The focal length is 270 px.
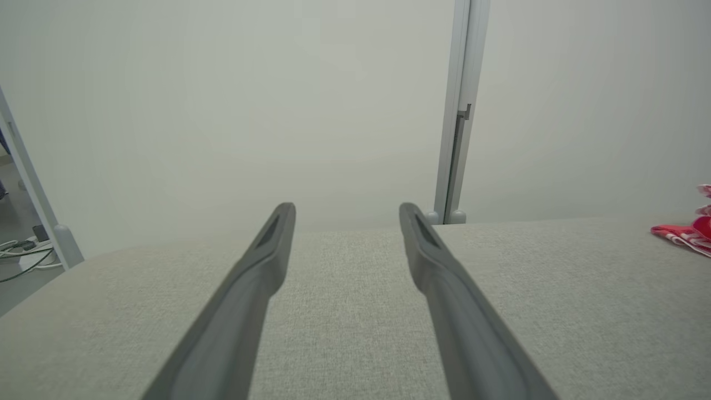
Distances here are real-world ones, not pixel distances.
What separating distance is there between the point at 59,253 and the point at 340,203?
2.586 feet

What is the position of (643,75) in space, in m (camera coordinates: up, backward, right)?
(0.267, -0.581, 0.647)

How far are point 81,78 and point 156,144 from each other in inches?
7.47

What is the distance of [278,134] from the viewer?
0.60m

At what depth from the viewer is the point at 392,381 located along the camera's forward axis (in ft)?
0.61

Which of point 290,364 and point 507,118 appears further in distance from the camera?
point 507,118

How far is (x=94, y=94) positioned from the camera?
0.55 m

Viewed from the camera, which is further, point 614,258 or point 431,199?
point 431,199

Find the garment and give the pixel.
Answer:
[685,233]

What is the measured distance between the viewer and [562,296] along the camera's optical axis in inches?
9.94

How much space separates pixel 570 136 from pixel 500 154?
0.17 meters

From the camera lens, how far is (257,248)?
82 millimetres

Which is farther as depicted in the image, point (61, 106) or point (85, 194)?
point (85, 194)

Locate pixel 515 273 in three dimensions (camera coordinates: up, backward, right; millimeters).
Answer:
(-85, -286, 168)

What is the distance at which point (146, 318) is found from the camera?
24.8cm

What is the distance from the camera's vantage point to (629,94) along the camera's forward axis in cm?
59.7

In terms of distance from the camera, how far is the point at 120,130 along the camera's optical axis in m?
0.58

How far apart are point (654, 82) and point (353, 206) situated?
75.3 centimetres
